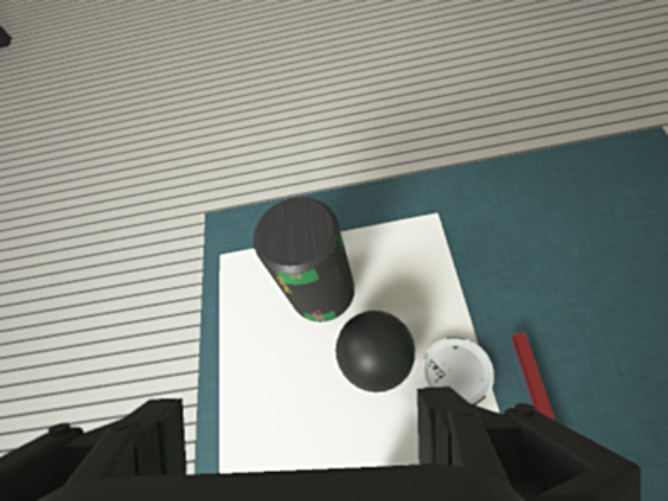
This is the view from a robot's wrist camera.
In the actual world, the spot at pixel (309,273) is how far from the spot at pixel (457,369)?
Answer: 16.3 centimetres
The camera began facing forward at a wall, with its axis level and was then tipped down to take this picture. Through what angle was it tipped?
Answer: 61°
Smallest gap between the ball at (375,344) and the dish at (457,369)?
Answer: 1.3 centimetres
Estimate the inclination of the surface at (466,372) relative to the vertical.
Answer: 90°
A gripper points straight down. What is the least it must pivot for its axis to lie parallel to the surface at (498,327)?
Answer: 90°
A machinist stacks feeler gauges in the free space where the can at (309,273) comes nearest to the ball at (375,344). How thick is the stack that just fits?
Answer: 1.9 centimetres
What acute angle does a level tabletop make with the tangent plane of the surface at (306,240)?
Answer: 0°
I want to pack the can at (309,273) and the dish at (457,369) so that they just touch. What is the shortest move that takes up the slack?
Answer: 8.2 centimetres
